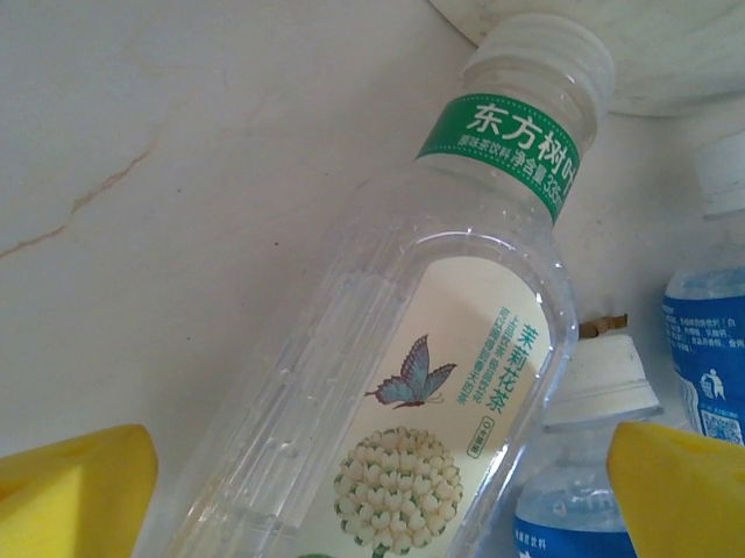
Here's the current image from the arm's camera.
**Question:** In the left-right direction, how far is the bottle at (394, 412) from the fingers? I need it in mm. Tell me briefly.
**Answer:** 2 millimetres right, approximately.

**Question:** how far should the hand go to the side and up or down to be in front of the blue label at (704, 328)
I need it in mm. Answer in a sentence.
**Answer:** 92 millimetres right and 4 millimetres up should do it.

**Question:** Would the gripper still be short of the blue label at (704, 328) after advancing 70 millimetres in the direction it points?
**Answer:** nope

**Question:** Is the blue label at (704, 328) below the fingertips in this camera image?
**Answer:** Nope.

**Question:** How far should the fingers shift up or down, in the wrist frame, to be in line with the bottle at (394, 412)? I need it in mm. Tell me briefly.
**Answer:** Estimate: 16 millimetres up.

